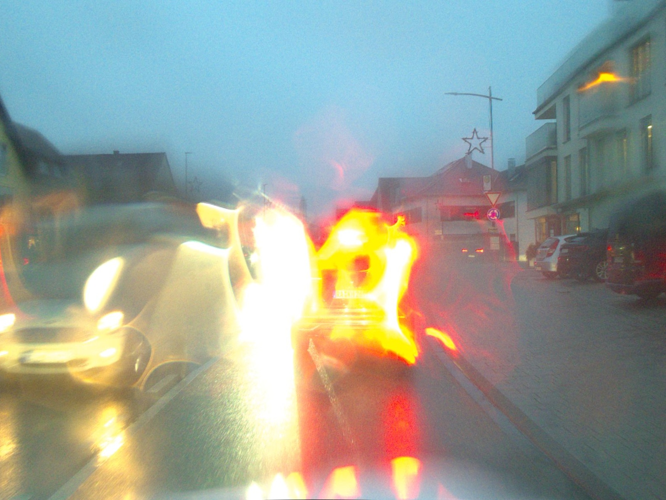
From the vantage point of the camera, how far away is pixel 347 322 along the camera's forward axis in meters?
8.98

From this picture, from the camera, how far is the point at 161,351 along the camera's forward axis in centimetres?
922

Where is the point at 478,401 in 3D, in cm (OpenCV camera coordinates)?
(149, 147, 691)

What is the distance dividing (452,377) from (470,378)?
217mm

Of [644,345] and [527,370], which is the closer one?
[527,370]

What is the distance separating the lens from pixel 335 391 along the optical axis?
7.30m

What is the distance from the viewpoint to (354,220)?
9.09m

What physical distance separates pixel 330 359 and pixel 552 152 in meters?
32.7

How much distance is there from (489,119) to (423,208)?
46.5 meters

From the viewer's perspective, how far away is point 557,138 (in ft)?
125

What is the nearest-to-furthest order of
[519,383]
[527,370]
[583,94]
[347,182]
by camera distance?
1. [519,383]
2. [527,370]
3. [347,182]
4. [583,94]

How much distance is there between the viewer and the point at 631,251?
1361 cm

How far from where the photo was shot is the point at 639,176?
90.2 feet

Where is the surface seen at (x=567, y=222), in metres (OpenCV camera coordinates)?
(13.07, -1.45, 37.84)

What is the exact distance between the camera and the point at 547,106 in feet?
133

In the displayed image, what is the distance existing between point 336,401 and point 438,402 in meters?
2.34

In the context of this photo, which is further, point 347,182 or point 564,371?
point 347,182

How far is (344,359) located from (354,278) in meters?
1.05

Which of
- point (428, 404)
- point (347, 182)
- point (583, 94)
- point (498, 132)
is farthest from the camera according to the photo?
point (583, 94)

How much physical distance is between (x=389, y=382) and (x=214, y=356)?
2686 millimetres

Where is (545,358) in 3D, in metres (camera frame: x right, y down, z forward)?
(2.83, 1.38, 9.04)

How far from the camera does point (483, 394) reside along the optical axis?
7163mm
